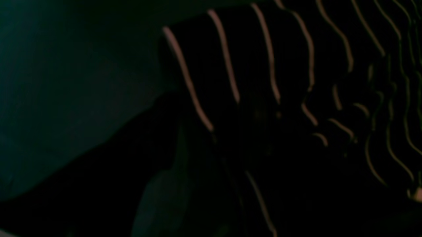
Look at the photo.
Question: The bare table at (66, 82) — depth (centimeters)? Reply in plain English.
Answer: The distance from the camera to the bare table at (66, 82) is 9.1 centimeters.

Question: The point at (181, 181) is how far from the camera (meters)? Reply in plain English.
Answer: Looking through the camera, the point at (181, 181) is about 0.119 meters away.

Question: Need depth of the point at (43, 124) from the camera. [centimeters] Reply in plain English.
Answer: The distance between the lens and the point at (43, 124) is 9.2 centimeters.

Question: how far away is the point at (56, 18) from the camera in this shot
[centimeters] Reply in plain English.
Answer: From where the picture was taken, the point at (56, 18) is about 8.4 centimeters away.

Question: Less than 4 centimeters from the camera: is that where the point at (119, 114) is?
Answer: No.

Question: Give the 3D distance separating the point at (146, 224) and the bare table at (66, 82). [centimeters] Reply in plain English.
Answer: The estimated distance from the bare table at (66, 82) to the point at (146, 224) is 10.1 centimeters.

